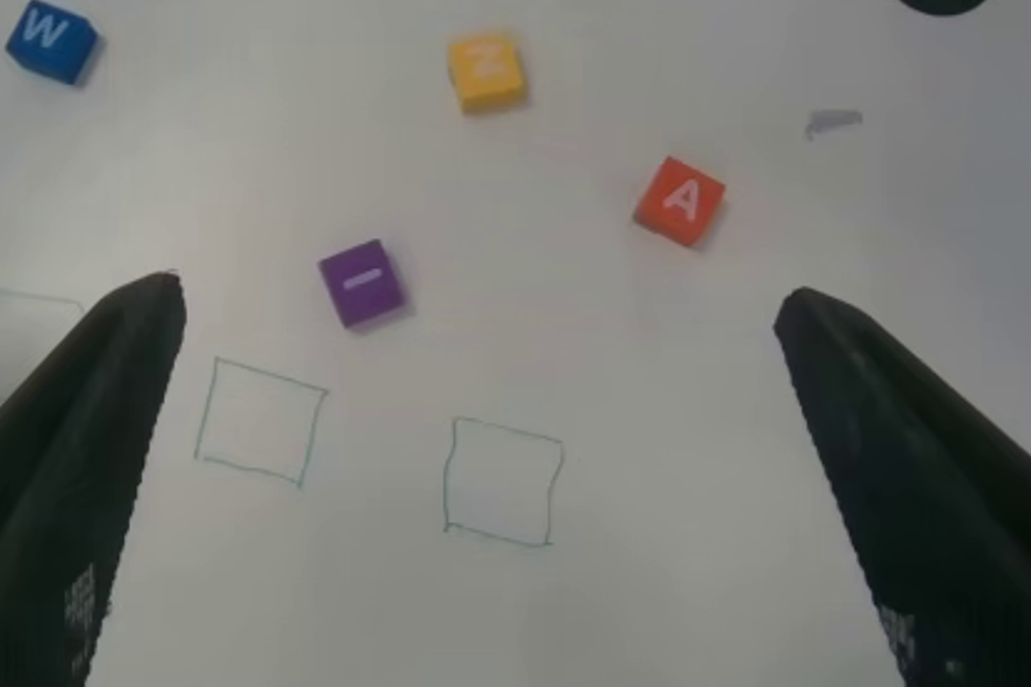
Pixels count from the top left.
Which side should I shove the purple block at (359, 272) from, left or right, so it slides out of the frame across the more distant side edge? left
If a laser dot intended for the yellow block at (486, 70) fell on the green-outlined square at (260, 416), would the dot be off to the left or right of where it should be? left
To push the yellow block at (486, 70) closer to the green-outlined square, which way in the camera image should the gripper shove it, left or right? left
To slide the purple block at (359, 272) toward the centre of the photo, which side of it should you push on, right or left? left
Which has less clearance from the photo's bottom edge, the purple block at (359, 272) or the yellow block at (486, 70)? the purple block
